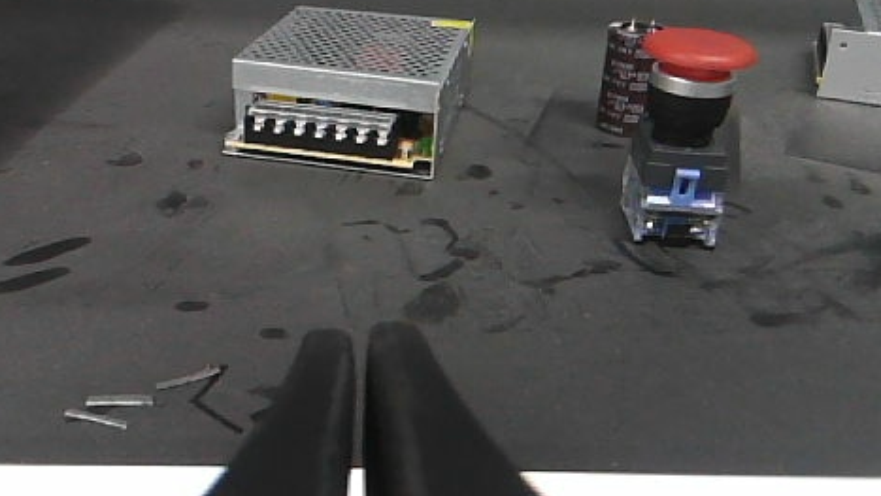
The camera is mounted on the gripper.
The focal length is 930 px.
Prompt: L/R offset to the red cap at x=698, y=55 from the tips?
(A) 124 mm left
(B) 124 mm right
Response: B

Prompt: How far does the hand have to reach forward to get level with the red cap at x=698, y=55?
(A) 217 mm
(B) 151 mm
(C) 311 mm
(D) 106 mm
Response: A

